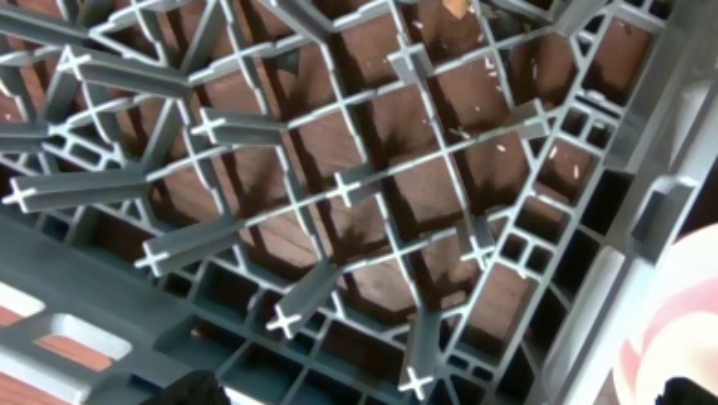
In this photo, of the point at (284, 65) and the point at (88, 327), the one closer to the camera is the point at (88, 327).
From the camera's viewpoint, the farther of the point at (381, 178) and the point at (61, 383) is the point at (381, 178).
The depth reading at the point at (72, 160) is 314 mm.
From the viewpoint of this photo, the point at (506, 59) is 286 mm away.
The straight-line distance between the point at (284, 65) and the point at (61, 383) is 169 mm.
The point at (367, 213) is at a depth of 306 mm.
